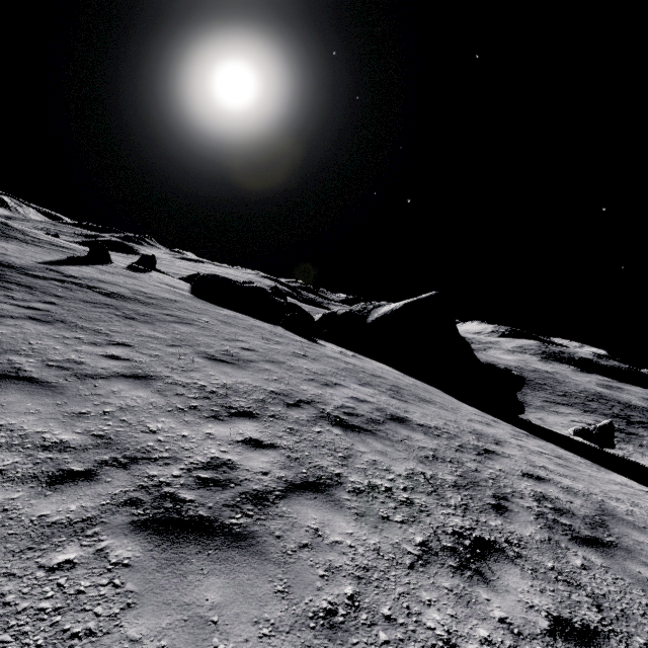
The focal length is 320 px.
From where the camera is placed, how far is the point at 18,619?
2119 millimetres

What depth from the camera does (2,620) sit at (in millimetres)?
2092

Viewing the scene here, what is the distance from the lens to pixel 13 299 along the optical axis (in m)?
9.29

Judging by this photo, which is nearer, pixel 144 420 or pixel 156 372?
pixel 144 420

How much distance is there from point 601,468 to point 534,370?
2702 inches

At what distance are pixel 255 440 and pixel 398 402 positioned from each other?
19.3 ft

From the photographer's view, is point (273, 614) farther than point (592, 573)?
No

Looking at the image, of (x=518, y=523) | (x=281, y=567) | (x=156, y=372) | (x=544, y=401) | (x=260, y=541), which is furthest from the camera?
(x=544, y=401)

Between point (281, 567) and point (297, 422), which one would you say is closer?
point (281, 567)

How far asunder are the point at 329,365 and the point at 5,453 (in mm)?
9220

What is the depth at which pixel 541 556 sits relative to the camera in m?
4.20

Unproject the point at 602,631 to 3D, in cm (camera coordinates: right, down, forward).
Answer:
(280, 309, 326)

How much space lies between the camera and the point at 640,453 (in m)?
33.4

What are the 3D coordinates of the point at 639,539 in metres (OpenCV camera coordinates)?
(5.22, 3.56, 5.36)

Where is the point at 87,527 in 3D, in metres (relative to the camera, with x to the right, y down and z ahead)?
(-2.11, 1.81, 2.89)

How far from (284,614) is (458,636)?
5.02ft

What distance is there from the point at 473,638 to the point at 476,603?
42cm

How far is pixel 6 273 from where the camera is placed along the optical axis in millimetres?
12156

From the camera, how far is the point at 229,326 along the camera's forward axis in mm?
13617

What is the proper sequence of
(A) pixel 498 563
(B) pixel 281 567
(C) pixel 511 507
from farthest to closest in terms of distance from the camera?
(C) pixel 511 507 > (A) pixel 498 563 > (B) pixel 281 567

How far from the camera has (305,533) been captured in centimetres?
349

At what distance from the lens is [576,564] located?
4227 millimetres

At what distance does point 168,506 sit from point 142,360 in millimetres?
4688
